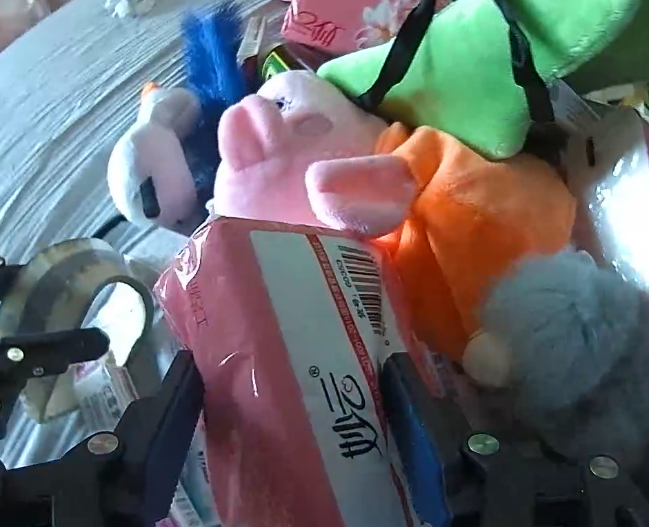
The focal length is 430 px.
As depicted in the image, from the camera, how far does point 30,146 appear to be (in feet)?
1.120

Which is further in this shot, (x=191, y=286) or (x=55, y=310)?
(x=55, y=310)

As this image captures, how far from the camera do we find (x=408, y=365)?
10.9cm

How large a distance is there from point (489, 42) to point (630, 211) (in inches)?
3.50

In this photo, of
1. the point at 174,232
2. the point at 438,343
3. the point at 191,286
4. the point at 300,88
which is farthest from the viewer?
the point at 174,232

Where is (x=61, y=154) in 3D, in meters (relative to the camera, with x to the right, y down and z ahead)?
(-0.241, -0.100, 0.329)

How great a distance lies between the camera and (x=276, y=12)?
430 mm

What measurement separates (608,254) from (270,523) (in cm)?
16.0

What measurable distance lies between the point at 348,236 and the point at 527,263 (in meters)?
0.063

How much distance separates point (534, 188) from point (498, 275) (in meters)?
0.046

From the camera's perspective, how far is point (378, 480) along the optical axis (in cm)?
9.7

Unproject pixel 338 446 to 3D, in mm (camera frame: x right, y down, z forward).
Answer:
(4, 44, 96)

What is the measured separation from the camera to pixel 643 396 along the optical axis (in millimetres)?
109

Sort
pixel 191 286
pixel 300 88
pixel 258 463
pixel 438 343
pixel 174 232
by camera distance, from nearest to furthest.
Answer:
pixel 258 463
pixel 191 286
pixel 438 343
pixel 300 88
pixel 174 232

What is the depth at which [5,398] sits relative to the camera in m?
0.121

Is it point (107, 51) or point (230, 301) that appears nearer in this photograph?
point (230, 301)

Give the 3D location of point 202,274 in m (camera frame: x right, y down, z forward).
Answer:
(-0.033, 0.003, 0.113)

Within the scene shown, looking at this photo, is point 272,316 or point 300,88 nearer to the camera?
point 272,316

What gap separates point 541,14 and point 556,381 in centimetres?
11.7

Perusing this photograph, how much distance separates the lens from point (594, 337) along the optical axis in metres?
0.110

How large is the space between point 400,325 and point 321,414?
0.044 meters

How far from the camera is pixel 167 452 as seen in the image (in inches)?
3.23

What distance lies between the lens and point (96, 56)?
1.396 feet
